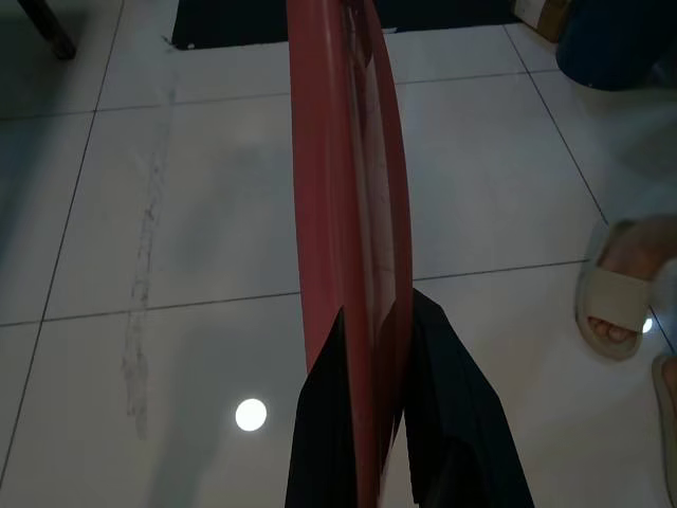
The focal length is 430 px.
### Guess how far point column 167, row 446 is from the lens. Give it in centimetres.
Approx. 70 cm.

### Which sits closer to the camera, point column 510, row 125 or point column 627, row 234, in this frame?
Point column 627, row 234.

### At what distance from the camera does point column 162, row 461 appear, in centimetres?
Approx. 69 cm.

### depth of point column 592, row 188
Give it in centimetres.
Approx. 92 cm.

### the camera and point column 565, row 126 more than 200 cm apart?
No.

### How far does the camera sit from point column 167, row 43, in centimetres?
Approx. 121 cm.

